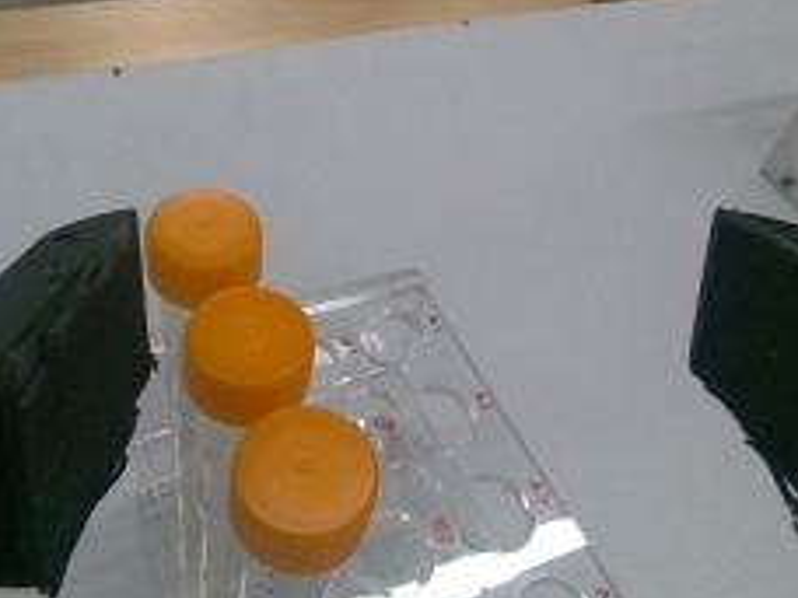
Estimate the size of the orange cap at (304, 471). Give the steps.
Real size: about 2.2 cm
Endpoints: (304, 407), (304, 575)
Size in pixels = 575 - 407 = 168 px
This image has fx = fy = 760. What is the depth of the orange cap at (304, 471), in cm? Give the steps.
Depth = focal length * real size / size in pixels = 760 * 2.2 / 168 = 10.0 cm
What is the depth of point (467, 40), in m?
0.429
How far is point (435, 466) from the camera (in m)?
0.165
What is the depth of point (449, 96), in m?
0.387
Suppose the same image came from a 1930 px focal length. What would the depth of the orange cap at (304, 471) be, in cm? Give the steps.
Depth = focal length * real size / size in pixels = 1930 * 2.2 / 168 = 25.3 cm
